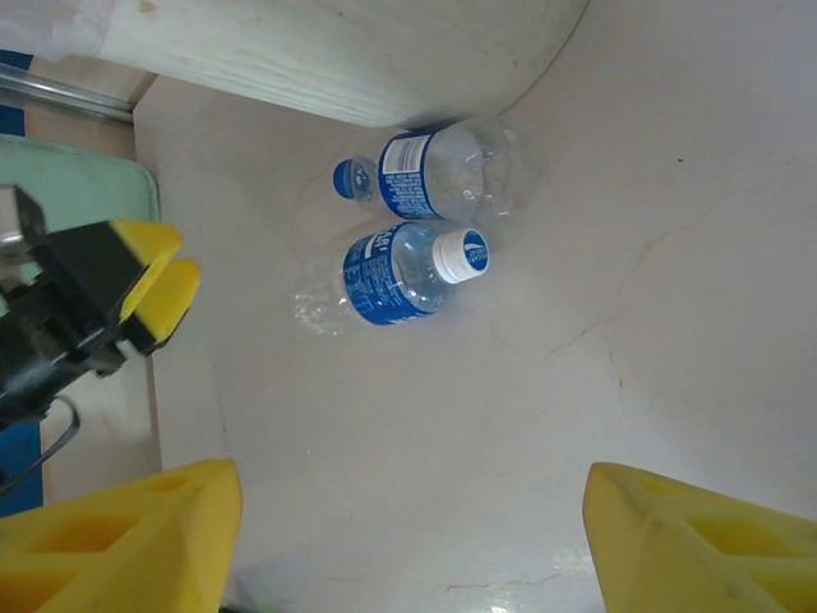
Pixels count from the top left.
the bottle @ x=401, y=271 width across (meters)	0.06
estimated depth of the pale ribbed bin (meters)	0.24
